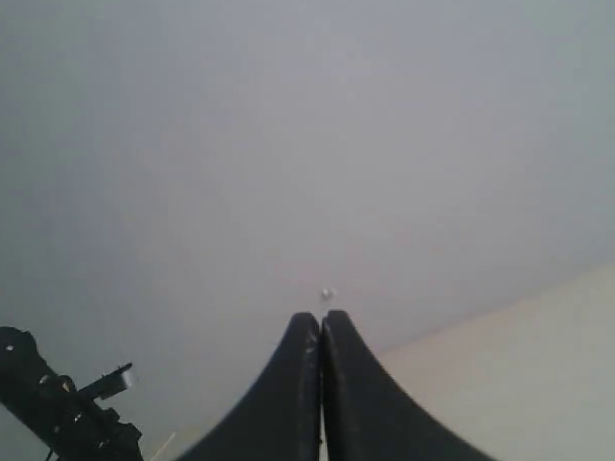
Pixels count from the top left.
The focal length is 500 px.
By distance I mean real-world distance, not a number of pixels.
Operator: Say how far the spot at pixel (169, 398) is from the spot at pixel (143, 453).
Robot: Roughly 116 mm
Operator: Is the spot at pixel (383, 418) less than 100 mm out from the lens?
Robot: Yes
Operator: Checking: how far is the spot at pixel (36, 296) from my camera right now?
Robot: Roughly 1049 mm
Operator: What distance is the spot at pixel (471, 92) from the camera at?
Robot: Roughly 587 mm
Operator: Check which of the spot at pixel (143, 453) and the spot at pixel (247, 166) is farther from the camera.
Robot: The spot at pixel (143, 453)
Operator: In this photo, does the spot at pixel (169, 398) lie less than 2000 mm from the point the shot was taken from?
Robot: Yes
